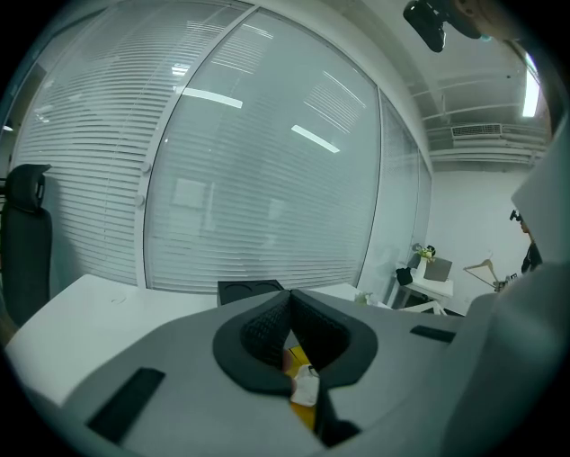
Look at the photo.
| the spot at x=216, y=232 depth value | 408 mm. |
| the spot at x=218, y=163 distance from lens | 376 mm. |
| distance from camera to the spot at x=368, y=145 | 668 mm. |
